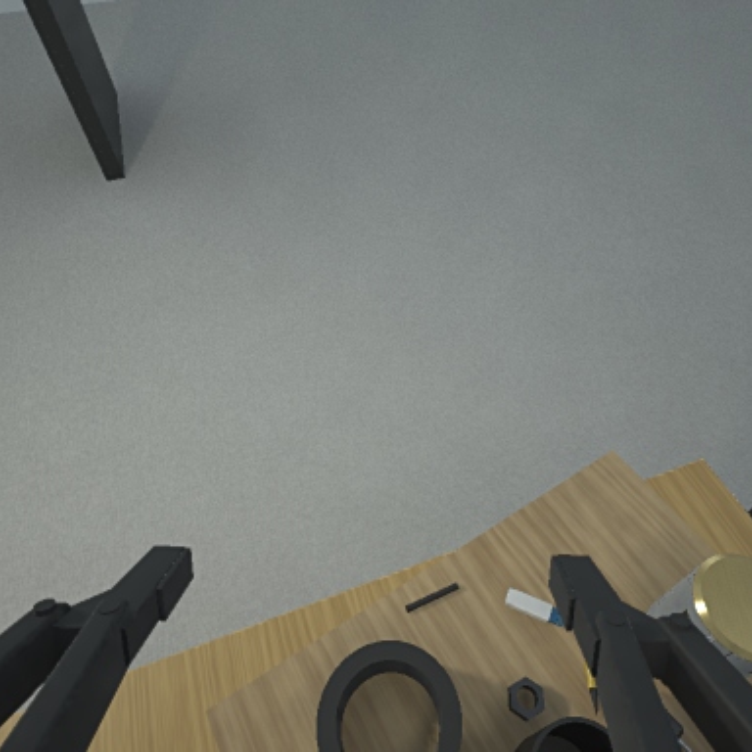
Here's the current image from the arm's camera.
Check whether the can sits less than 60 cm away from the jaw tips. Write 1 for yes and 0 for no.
1
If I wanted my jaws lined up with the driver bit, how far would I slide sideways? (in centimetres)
3.0 cm to the right
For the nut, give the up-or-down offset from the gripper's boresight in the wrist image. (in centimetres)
25.9 cm down
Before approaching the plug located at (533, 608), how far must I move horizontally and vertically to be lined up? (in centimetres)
11.8 cm to the right, then 21.9 cm down
